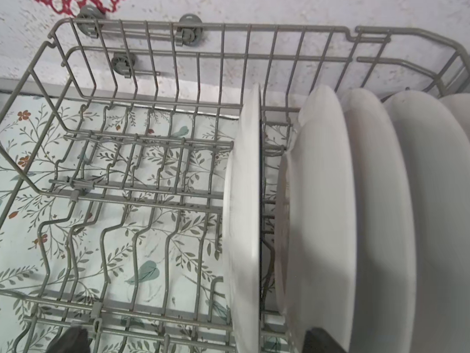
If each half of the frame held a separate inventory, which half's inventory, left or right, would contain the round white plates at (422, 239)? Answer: Right
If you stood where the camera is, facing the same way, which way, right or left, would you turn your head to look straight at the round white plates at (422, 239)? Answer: Right
